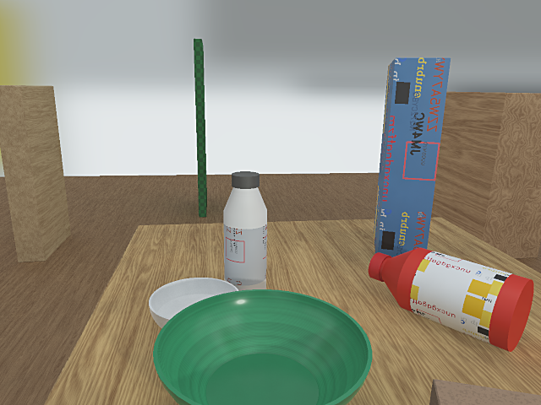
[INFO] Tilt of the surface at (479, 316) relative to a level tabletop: 87°
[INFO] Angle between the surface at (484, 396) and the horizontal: 0°
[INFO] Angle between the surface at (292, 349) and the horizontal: 41°
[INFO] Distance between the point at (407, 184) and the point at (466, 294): 16.5 cm
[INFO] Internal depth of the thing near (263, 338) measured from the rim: 4.3 cm
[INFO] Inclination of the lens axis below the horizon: 15°
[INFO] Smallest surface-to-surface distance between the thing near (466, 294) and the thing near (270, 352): 9.3 cm
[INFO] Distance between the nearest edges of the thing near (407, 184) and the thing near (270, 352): 18.6 cm
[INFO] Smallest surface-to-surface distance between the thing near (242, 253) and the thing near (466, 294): 11.3 cm
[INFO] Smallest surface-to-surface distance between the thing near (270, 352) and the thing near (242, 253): 6.8 cm
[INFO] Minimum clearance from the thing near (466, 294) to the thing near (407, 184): 4.9 cm
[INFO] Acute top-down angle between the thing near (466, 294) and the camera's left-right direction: 45°
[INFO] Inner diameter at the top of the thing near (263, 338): 15.1 cm
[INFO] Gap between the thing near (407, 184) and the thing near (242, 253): 14.9 cm
